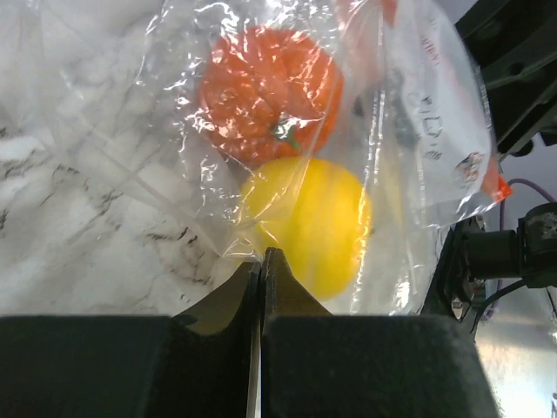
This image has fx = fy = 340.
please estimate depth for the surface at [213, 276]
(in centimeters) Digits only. 19.7
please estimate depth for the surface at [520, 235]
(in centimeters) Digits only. 41.4
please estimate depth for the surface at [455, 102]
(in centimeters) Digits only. 18.2
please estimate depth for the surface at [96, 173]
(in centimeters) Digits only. 16.2
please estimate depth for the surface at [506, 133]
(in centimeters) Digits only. 20.5
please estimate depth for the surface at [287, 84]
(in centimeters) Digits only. 17.3
